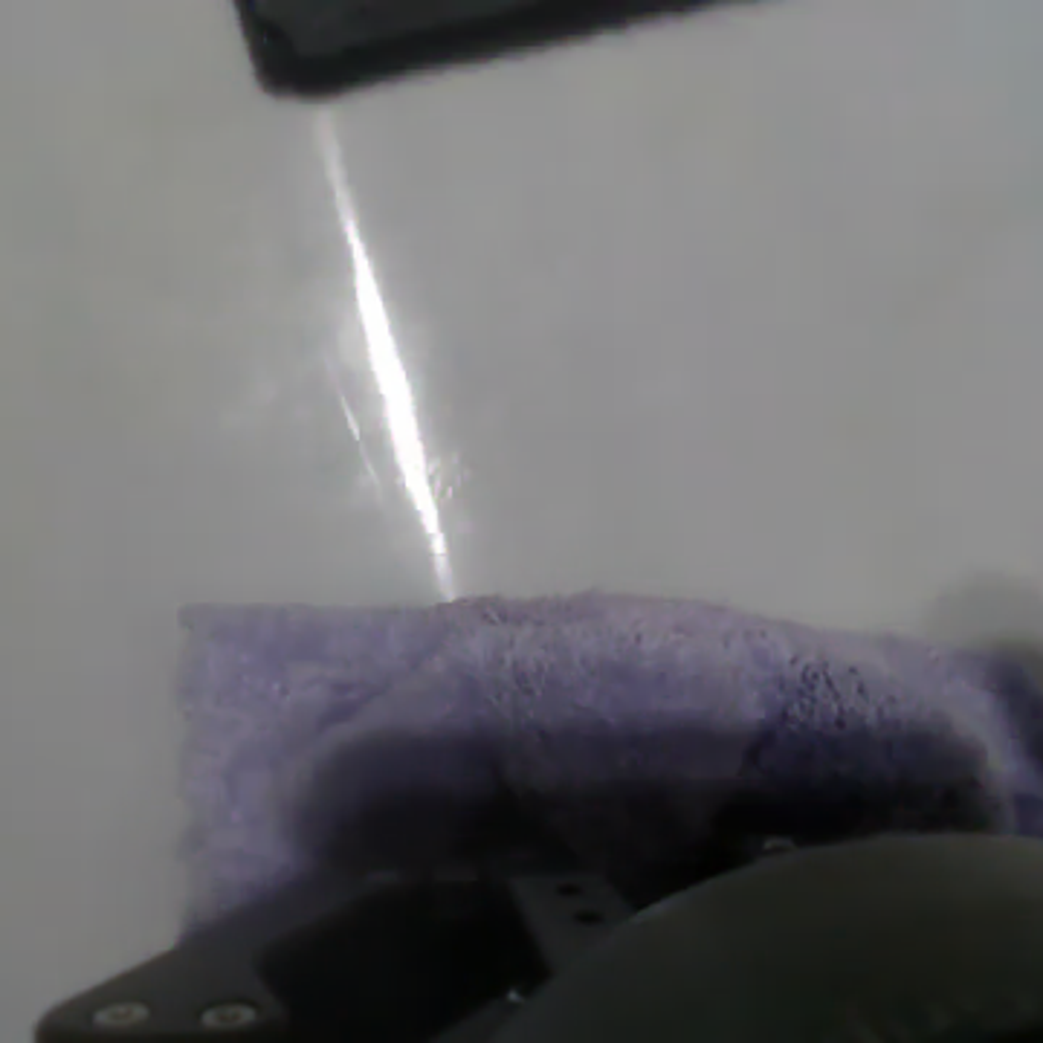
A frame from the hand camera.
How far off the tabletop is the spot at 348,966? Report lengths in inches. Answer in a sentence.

Measured up from the tabletop, the spot at 348,966 is at 4.3 inches.

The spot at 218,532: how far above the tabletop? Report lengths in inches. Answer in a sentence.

Measured up from the tabletop, the spot at 218,532 is at 0.0 inches.

